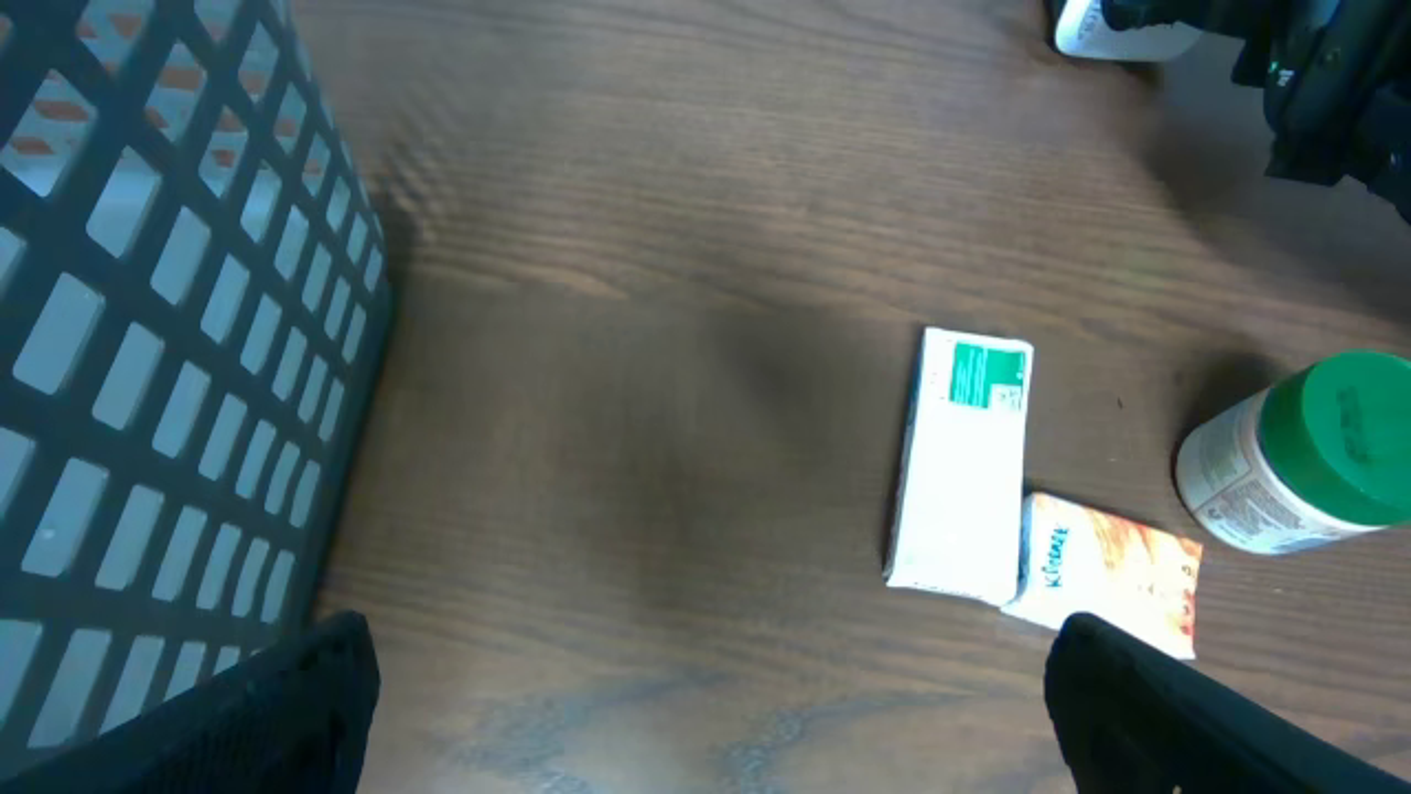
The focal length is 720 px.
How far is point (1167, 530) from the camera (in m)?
0.331
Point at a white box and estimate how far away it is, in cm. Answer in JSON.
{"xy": [953, 559], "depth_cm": 30.0}
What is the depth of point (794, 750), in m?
0.295
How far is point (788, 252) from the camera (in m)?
0.389
